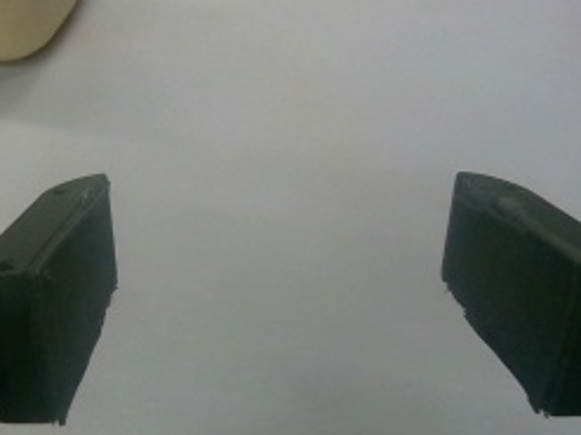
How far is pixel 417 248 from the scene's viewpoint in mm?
170

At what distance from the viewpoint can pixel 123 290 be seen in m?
0.157

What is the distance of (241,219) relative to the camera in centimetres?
17.4

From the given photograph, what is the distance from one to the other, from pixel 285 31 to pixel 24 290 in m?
0.197

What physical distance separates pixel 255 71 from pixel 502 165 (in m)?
0.104

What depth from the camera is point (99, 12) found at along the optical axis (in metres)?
0.241

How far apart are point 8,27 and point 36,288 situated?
0.178 metres

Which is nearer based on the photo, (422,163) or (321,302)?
(321,302)

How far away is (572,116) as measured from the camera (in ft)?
0.678

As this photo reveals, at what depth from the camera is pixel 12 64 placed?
217 millimetres

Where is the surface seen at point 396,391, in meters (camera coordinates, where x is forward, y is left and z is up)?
(0.143, -0.029, -0.048)

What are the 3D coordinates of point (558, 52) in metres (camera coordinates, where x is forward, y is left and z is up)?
(0.229, -0.114, 0.071)

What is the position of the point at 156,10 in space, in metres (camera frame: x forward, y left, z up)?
(0.242, 0.065, 0.101)

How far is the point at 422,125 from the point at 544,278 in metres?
0.131

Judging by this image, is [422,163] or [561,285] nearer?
[561,285]

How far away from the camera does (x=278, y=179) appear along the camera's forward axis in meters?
0.185

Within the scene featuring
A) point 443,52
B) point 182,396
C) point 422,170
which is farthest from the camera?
point 443,52

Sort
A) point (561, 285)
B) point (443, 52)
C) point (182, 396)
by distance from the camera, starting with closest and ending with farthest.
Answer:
1. point (561, 285)
2. point (182, 396)
3. point (443, 52)

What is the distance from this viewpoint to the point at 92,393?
0.139m

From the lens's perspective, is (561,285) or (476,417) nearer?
(561,285)

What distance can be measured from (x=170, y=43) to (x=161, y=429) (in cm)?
16.6

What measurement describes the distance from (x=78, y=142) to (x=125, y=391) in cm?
10.1

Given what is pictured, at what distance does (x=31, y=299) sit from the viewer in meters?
0.066
